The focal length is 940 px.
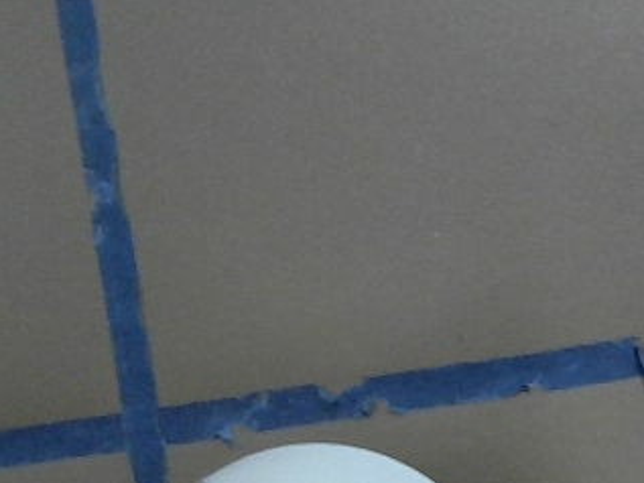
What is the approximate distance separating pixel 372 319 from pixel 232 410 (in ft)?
0.14

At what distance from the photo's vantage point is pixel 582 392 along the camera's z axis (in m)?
0.22

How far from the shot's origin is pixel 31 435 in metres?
0.25

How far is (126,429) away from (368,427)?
0.06 m

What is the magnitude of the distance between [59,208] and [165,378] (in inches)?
2.04

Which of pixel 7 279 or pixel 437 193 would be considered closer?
pixel 437 193

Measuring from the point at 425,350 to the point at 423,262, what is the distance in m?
0.02

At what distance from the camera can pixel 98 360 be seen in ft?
0.81

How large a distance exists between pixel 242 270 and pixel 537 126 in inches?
3.20

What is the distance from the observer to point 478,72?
0.23 meters

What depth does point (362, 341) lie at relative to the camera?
0.760 feet

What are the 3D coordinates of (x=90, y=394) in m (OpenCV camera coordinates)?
(-0.059, 0.039, 0.246)

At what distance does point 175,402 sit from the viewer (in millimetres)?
241

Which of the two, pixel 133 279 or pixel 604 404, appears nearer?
pixel 604 404

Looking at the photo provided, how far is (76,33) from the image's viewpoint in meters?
0.25

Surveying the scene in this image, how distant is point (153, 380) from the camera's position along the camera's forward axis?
24.2 cm

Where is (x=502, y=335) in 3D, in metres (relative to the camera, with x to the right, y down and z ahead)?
(0.044, 0.023, 0.224)

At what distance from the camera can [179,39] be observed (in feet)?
0.80

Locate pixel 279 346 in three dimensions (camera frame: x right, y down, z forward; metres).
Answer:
(-0.011, 0.026, 0.236)

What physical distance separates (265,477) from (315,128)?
0.09 m

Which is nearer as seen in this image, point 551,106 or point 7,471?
point 551,106
